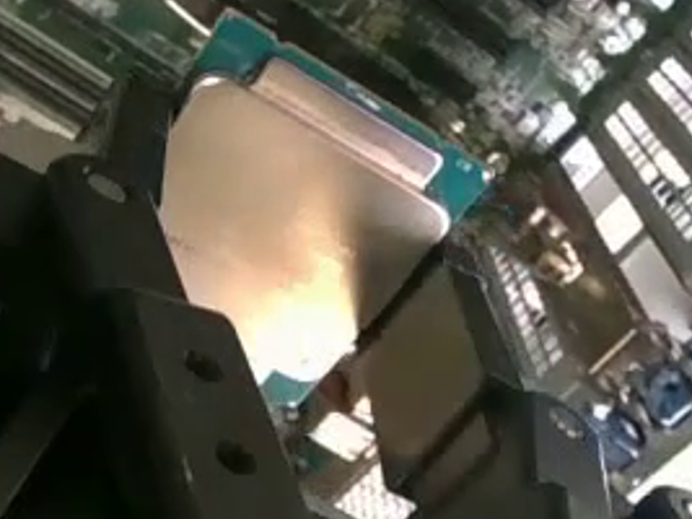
1. Need depth of the surface at (120, 141) from the camera. Give it in inches. Digits only.
5.0
2. From where this photo was taken, how far away is the surface at (338, 323) (inches)? Digits only.
6.1
3. Can you tell how far the surface at (219, 146) is from the camera (inches)? Digits only.
5.4
